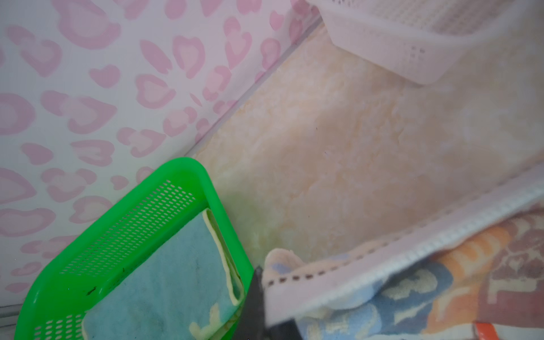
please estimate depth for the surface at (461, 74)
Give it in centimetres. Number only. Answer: 27.8
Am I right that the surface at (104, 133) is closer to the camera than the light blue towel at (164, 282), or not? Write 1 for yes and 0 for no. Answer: 0
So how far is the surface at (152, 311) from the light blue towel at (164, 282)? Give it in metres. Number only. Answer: 0.040
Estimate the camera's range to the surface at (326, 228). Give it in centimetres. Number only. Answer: 27.3
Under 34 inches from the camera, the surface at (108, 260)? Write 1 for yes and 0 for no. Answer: 1
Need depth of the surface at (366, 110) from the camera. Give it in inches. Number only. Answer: 12.3
